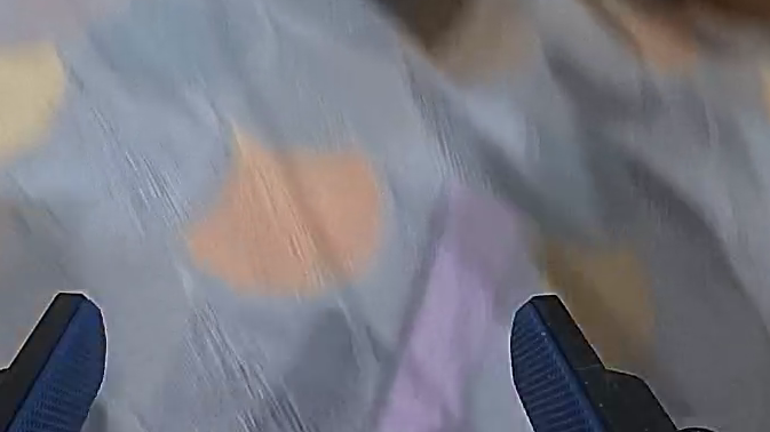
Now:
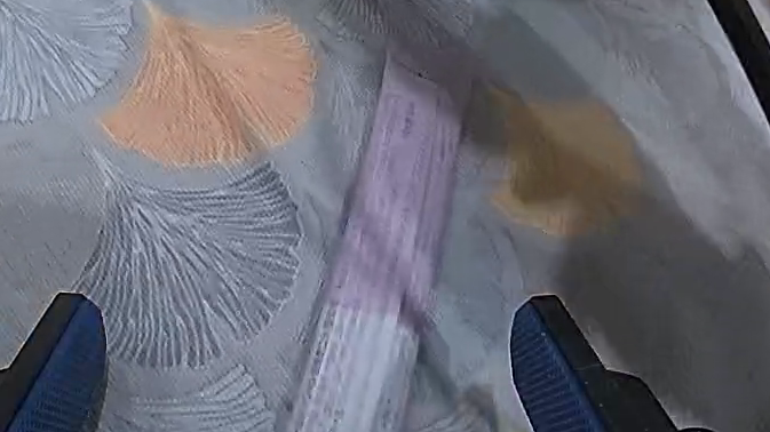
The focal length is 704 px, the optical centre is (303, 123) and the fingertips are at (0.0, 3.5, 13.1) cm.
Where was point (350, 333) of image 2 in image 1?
out of view
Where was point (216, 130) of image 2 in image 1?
[290, 260]
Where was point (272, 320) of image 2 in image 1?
out of view
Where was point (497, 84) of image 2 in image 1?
[544, 229]
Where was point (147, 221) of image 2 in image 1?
[222, 340]
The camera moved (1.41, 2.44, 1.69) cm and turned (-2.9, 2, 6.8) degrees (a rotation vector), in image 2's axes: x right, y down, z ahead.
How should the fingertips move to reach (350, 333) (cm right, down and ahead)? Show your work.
Match in image 1: out of view, so can't triangulate
Depth by eye ≈ 13.8 cm
Right of the camera = (x − centre x) × depth / focal length = (350 − 303) × 13.8 / 704 = 0.9 cm
Down from the camera = (y − centre y) × depth / focal length = (333 − 123) × 13.8 / 704 = 4.1 cm
From the fingertips = (right, down, depth) − fingertips = (0.9, 4.1, 13.8) − (0.0, 3.5, 13.1) = (0.9, 0.6, 0.7) cm
Between the fingers? maybe
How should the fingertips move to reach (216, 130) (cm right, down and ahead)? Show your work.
Match in image 1: (290, 260)
Lens distortion: small
Corrected for the turn = (290, 260) rotated by (2.9, -2, -6.8) degrees = (280, 226)
Disparity in y = 226 − 130 = 96 px
Pixels from centre = 226 − 123 = 103 px
Depth = (focal length × move down − pixels from centre × move ahead) / disparity = (704 × 2.44 − 103 × 1.69) / 96 = (1717.76 − 174.07) / 96 = 1543.69 / 96 = 16.1 cm
Right of the camera = (x − centre x) × depth / focal length = (216 − 303) × 16.1 / 704 = -2.0 cm
Down from the camera = (y − centre y) × depth / focal length = (130 − 123) × 16.1 / 704 = 0.2 cm
From the fingertips = (right, down, depth) − fingertips = (-2.0, 0.2, 16.1) − (0.0, 3.5, 13.1) = (-2.0, -3.3, 3.0) cm
Between the fingers? no
